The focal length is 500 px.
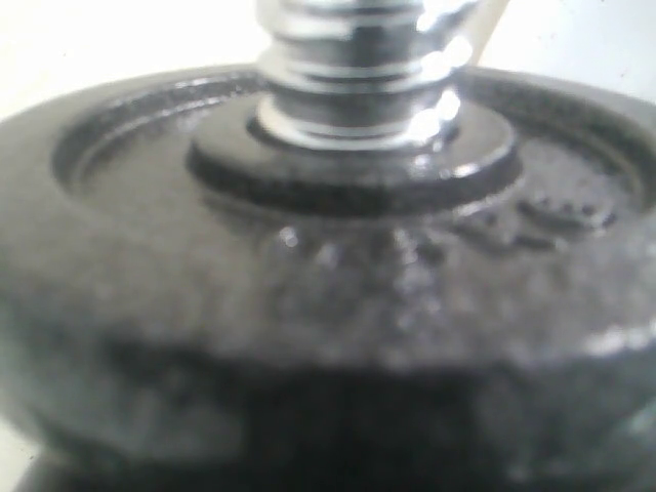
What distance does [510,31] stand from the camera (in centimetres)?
19.1

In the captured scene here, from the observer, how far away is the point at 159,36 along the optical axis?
171mm

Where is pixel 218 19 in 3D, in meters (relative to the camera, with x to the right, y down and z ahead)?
(-0.037, -0.070, 0.174)

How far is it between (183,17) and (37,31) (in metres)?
0.046

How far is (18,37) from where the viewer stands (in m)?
0.161

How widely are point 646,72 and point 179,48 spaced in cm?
18.3

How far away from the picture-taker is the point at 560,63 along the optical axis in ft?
0.654

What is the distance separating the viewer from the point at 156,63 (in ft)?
0.571

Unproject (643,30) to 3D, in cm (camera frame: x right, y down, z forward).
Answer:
(12.6, -7.7, 20.2)

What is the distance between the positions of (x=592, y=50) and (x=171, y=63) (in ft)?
0.526

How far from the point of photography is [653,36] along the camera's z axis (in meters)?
0.202

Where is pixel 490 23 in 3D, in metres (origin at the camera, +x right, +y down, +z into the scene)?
(0.061, -0.075, 0.189)

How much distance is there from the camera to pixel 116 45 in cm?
16.8

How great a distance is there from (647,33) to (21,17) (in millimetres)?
228

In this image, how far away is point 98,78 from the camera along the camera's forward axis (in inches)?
6.71

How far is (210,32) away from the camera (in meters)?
0.174
